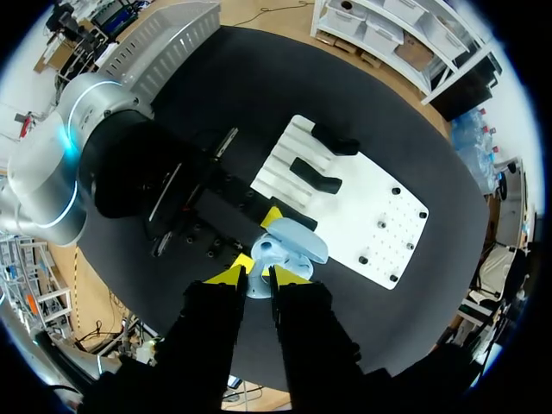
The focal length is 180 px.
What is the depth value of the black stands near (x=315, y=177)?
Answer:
Looks like 22.7 cm.
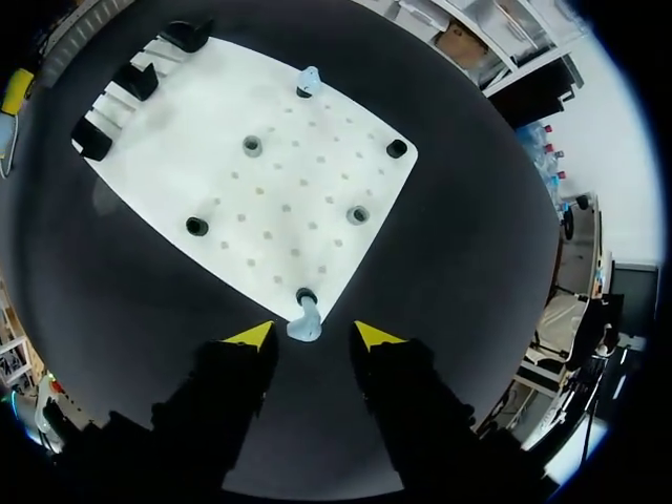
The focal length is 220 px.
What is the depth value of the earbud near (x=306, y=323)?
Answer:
Looks like 10.6 cm.
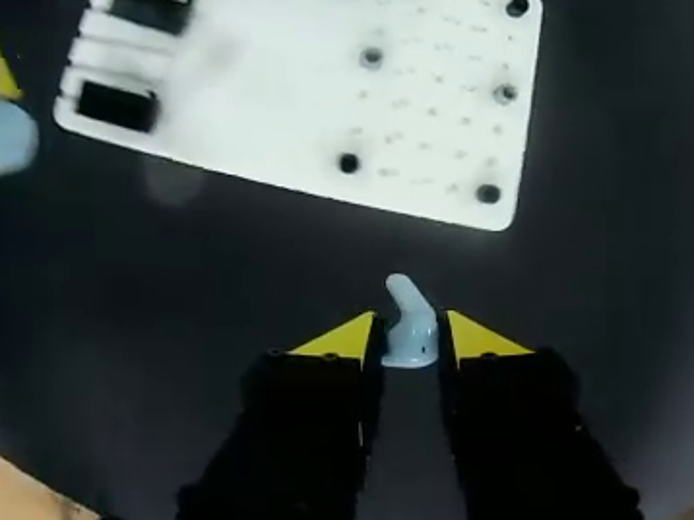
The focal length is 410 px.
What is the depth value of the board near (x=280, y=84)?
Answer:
Looks like 21.1 cm.
